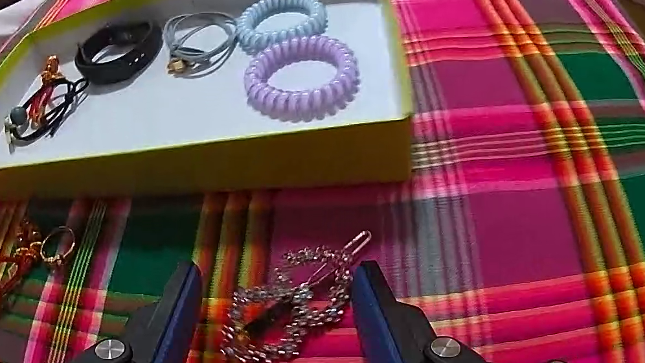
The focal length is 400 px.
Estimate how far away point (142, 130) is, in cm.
19.7
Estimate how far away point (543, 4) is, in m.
0.182
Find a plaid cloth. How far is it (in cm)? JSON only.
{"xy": [562, 218], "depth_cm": 11.5}
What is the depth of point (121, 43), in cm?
26.1
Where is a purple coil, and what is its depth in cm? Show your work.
Pixel: (278, 104)
Opposite edges: (245, 88), (358, 69)
Span in pixels = √((358 - 245)² + (88 - 69)²) = 115 px
Physical span ≈ 5.3 cm
Depth = focal length · physical span / span in pixels = 400 · 5.3 / 115 = 18.4 cm
